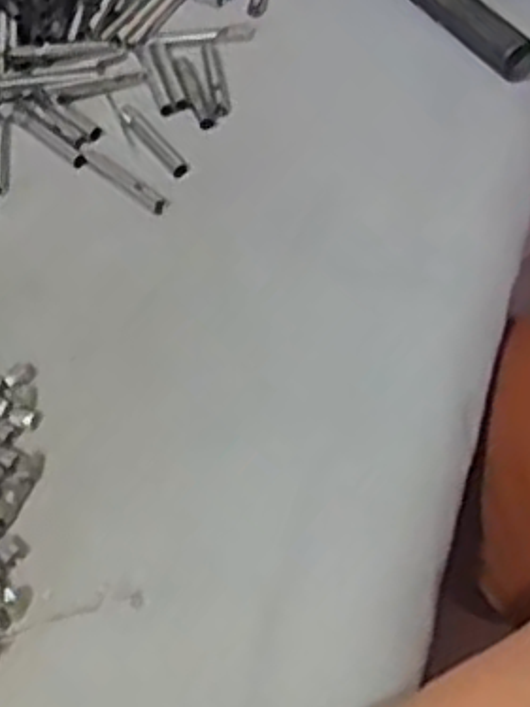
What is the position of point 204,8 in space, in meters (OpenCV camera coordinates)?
(-0.039, -0.223, 0.702)

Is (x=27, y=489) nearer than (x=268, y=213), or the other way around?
(x=27, y=489)

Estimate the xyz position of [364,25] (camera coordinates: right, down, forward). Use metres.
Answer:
(0.061, -0.202, 0.676)

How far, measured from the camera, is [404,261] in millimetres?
534

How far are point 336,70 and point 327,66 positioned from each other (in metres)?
0.010

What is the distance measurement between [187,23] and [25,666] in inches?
16.55

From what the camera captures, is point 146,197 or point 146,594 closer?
point 146,594

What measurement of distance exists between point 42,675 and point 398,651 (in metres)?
0.138

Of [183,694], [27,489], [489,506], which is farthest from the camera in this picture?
[489,506]

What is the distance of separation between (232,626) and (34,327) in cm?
18.3

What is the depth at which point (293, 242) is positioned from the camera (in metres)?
0.550

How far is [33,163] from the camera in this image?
0.611 m

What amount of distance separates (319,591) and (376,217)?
0.194m

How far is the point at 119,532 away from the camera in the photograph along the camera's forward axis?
0.471m

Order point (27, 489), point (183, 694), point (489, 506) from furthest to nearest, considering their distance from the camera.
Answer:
point (489, 506) > point (27, 489) > point (183, 694)

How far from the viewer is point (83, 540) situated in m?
0.471

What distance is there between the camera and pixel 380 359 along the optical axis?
51.2 cm

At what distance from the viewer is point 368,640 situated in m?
0.442

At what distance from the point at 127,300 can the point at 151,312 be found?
0.015m

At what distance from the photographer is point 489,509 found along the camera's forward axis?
560mm

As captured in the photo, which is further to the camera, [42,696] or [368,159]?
[368,159]

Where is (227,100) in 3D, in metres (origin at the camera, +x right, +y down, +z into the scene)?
(-0.022, -0.149, 0.643)

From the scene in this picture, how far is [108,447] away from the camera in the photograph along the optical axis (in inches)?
19.54
